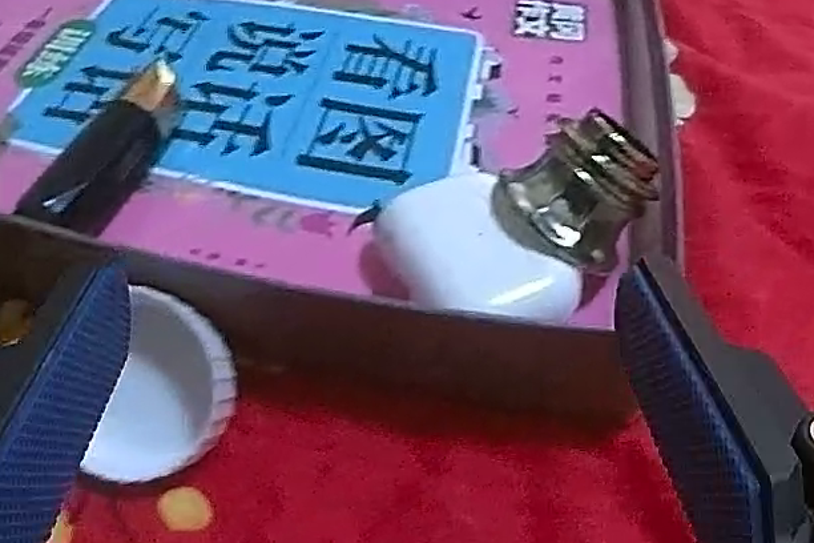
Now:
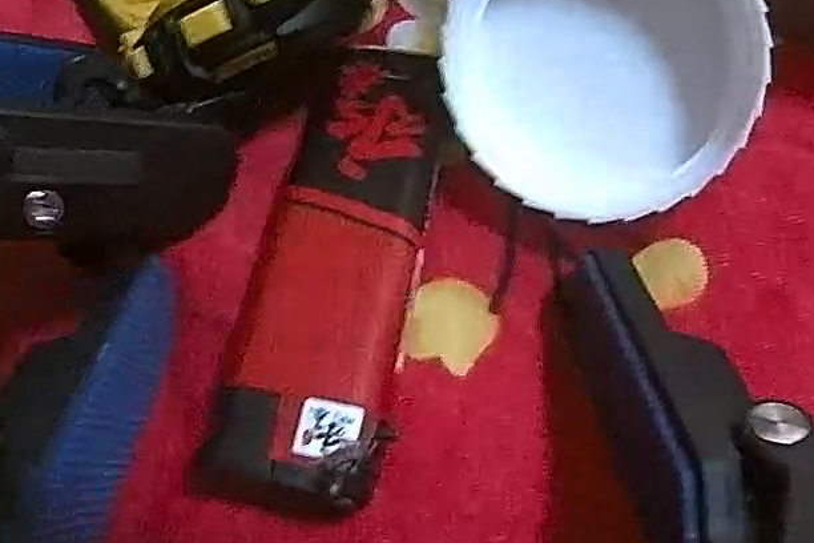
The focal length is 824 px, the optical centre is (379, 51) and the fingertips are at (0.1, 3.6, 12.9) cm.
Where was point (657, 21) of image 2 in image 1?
[174, 366]
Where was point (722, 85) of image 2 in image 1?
[206, 412]
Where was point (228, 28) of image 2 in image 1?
out of view
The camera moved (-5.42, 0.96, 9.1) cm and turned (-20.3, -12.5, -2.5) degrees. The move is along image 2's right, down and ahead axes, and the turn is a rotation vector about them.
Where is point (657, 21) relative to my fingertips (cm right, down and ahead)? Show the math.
Match in image 1: (174, 366)
Lens distortion: too large to triangulate
Depth by eye ≈ 12.4 cm
Right of the camera ≈ 4.4 cm
Down from the camera ≈ -0.5 cm
Offset = (right, down, depth) - fingertips = (4.4, -0.5, 12.4) - (0.1, 3.6, 12.9) = (4.3, -4.1, -0.5) cm
If I closed now, would that point be between the fingertips? no
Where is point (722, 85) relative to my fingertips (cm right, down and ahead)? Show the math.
Match in image 1: (206, 412)
Lens distortion: too large to triangulate
Depth by eye ≈ 11.7 cm
Right of the camera ≈ 5.2 cm
Down from the camera ≈ 0.5 cm
Offset = (right, down, depth) - fingertips = (5.2, 0.5, 11.7) - (0.1, 3.6, 12.9) = (5.1, -3.1, -1.2) cm
If I closed now, would that point be between the fingertips? no
